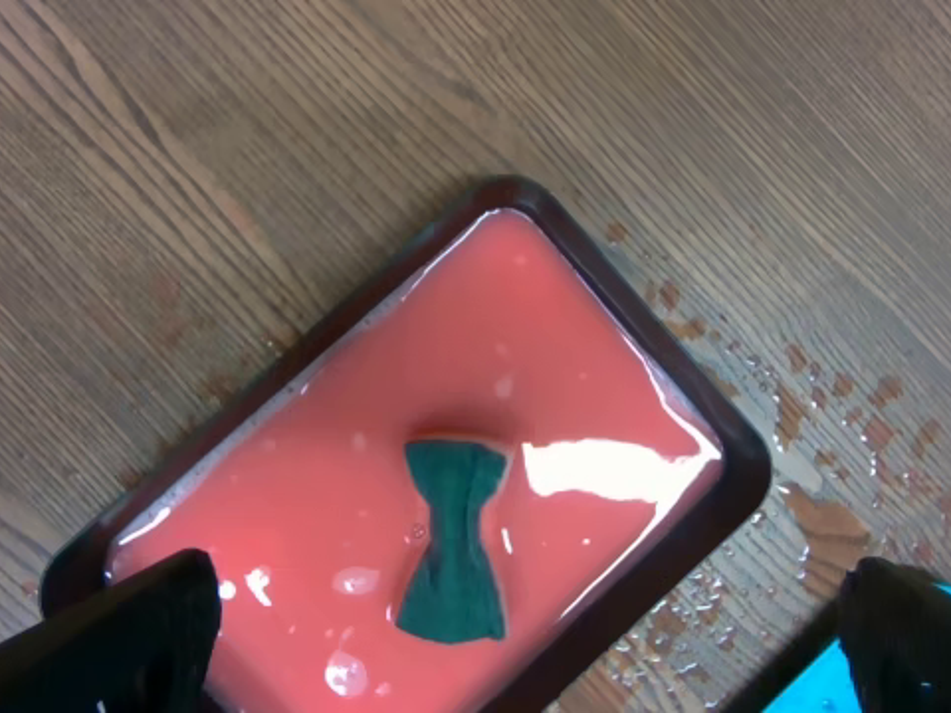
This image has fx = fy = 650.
Prompt: how far left right up down to get on the sponge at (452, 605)
Report lengths in mm. Positive means right and down.
Response: (-33, +148)

Prompt: The sponge: still ahead of the fingertips after they advance 200 millimeters in the direction they face?
Response: Nope

